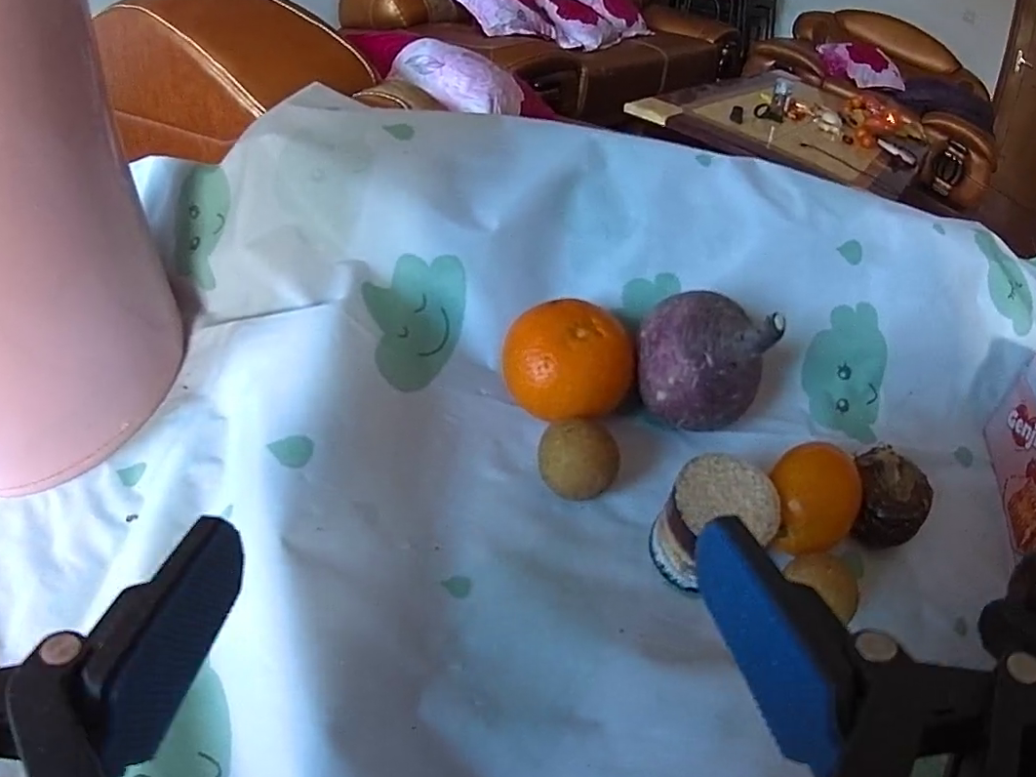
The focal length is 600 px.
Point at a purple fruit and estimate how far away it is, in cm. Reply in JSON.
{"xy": [698, 345], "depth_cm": 19.0}
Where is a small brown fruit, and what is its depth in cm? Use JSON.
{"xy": [579, 455], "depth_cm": 17.8}
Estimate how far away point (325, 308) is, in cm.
20.6
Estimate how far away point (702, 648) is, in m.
0.149
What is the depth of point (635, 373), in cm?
20.9
